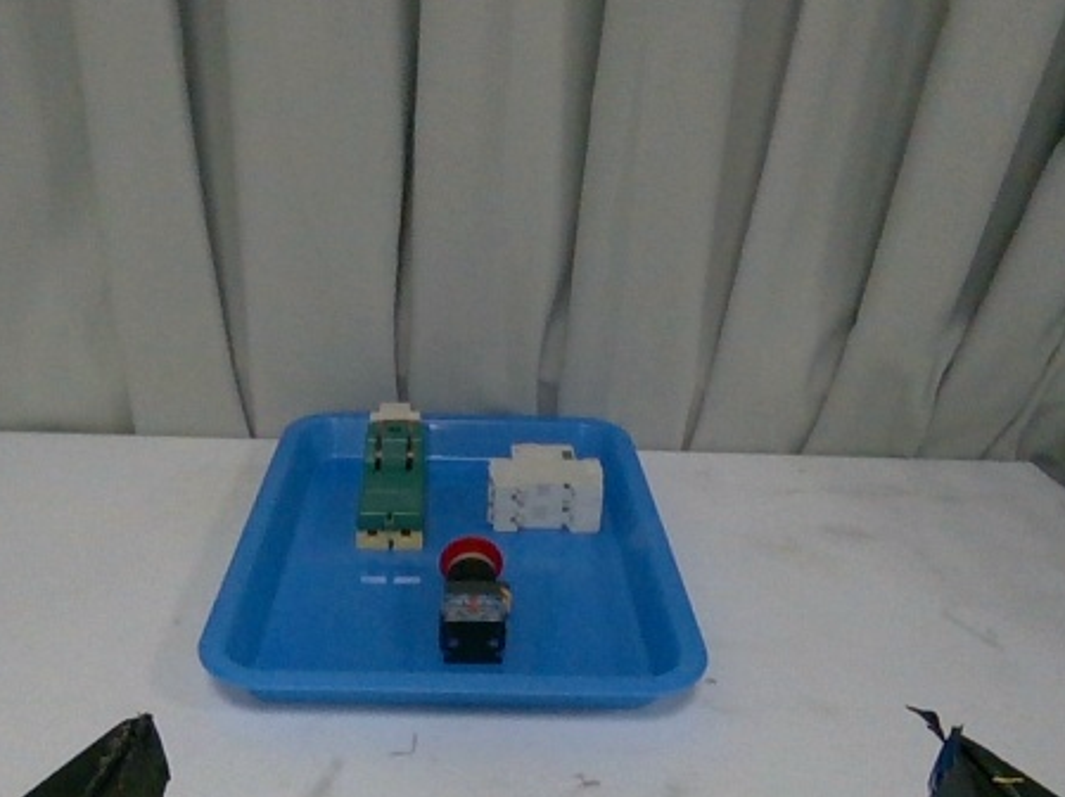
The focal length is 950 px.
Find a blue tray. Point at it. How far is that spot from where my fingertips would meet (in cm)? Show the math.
Where the fingertips would meet: pixel (530, 728), depth: about 10.2 cm
Blue tray: pixel (323, 620), depth: about 55.5 cm
Ahead = object depth - fingertip depth = 55.5 - 10.2 = 45.3 cm
Right of the fingertips: about -8.1 cm
Down from the fingertips: about 3.2 cm
Straight-line distance = sqrt(ahead^2 + right^2 + down^2) = sqrt(45.3^2 + (-8.1)^2 + 3.2^2) = 46.1 cm
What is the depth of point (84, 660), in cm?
52.2
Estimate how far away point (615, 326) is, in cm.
68.8
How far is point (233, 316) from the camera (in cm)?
70.7
